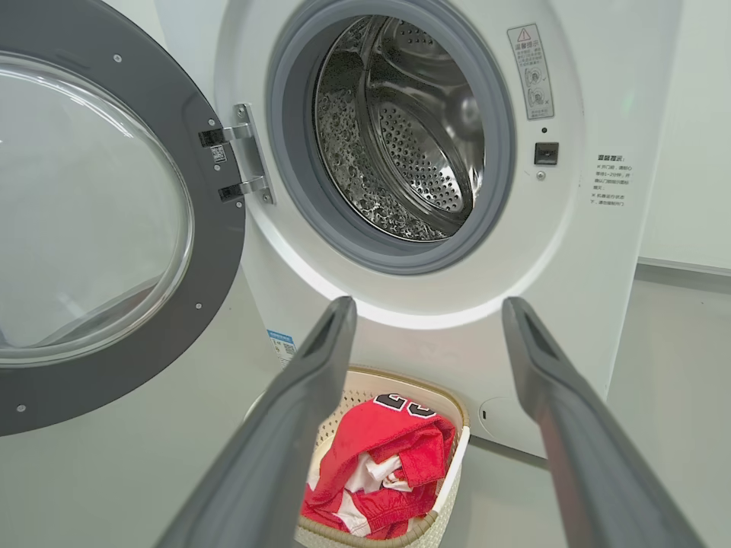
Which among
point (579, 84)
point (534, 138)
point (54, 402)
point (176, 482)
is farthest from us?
point (176, 482)

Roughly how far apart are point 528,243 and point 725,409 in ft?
1.704

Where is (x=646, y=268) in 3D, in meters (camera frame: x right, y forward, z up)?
(0.753, 0.916, 0.015)

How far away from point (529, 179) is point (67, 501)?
827mm

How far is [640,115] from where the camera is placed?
0.260 meters

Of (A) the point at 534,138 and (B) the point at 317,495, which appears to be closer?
(A) the point at 534,138

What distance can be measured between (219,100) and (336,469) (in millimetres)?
485

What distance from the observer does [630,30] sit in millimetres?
239

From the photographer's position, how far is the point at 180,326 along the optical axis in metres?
0.492

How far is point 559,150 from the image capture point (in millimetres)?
319

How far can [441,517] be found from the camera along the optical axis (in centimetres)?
38.4

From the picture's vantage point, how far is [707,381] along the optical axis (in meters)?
0.589

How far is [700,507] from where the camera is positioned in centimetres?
42.7

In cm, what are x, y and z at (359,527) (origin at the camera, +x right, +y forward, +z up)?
(-0.7, 45.0, -30.4)

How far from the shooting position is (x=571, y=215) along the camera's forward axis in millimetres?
325

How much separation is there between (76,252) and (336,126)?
18.21 inches

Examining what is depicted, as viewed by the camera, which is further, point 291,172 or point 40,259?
point 291,172

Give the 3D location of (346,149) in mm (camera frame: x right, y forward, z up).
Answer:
(-36, 749, 245)

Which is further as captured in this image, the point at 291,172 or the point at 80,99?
the point at 291,172

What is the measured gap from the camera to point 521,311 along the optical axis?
0.089m

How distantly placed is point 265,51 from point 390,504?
559 millimetres

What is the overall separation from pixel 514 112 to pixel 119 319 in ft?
1.509

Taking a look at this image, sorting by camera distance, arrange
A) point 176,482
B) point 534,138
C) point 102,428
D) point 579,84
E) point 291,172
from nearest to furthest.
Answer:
point 579,84 < point 534,138 < point 291,172 < point 176,482 < point 102,428
